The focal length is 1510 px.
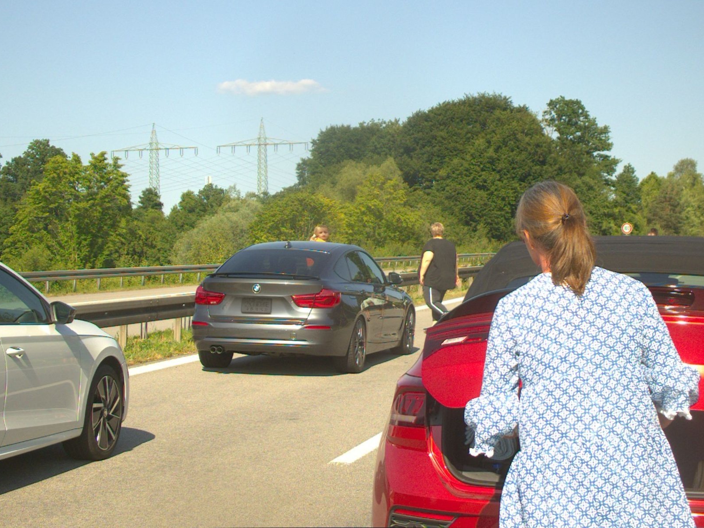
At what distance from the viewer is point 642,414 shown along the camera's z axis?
12.8 feet

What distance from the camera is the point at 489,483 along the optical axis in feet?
14.3

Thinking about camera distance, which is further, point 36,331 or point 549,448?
point 36,331

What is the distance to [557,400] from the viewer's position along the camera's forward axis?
4.17 meters

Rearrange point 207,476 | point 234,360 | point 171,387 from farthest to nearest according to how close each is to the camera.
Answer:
point 234,360
point 171,387
point 207,476

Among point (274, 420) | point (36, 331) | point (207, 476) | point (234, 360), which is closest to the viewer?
point (36, 331)

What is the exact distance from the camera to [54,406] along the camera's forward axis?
9148 millimetres

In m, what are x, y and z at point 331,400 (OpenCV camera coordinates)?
(-0.19, 1.27, 14.09)

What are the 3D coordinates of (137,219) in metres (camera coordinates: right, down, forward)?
(-10.68, -2.18, 74.85)

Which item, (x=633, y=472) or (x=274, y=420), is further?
(x=274, y=420)

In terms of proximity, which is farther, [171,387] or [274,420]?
[171,387]

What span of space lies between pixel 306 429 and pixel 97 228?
63017mm

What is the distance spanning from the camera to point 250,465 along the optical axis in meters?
10.1

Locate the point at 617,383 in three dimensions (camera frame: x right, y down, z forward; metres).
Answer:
(0.69, 0.31, 3.92)

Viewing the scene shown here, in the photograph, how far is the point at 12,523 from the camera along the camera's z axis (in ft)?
26.2

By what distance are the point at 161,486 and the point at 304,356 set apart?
7.75m

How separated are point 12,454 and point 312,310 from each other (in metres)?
7.67

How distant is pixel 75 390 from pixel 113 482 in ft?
2.01

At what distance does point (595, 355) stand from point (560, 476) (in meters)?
0.33

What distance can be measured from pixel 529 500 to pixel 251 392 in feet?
35.5

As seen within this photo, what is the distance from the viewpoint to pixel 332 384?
15736 mm

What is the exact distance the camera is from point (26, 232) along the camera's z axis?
74664 mm

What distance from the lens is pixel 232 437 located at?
1151 cm
